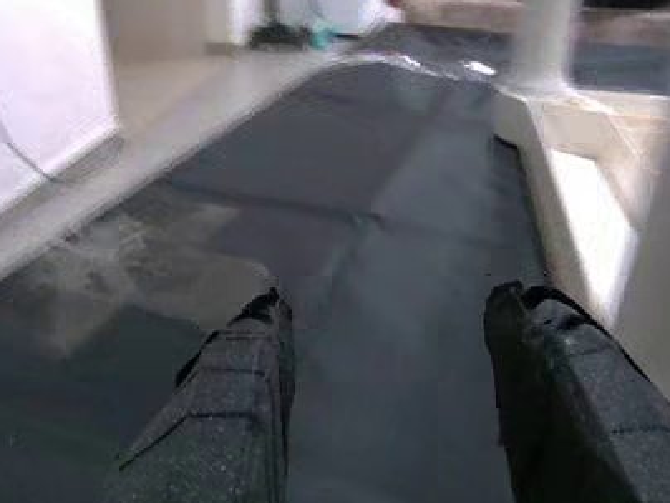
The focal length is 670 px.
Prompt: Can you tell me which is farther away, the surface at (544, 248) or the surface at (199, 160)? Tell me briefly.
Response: That would be the surface at (199, 160).

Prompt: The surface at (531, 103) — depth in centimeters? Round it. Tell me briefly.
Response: It's roughly 46 centimeters from the lens.

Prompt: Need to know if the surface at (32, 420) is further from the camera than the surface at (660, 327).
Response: yes

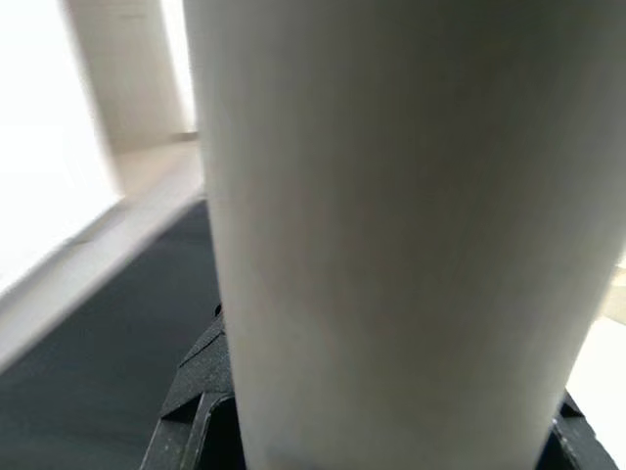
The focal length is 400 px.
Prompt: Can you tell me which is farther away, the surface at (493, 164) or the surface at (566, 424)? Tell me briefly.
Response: That would be the surface at (566, 424).

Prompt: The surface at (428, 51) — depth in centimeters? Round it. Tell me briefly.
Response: It's roughly 4 centimeters from the lens.

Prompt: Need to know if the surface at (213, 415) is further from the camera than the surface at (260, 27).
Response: yes

